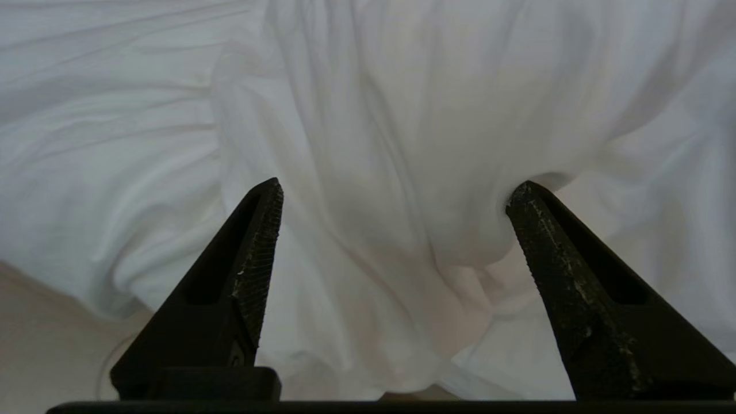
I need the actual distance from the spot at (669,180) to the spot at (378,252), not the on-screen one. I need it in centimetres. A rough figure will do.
About 14 centimetres.
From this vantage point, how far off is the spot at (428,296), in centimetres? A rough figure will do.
About 16 centimetres.
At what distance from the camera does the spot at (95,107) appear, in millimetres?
About 280 millimetres.
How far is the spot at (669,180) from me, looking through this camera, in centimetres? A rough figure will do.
About 17 centimetres.
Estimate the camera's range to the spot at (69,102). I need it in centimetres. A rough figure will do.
About 29 centimetres.
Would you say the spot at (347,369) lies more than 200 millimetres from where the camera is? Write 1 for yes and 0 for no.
0
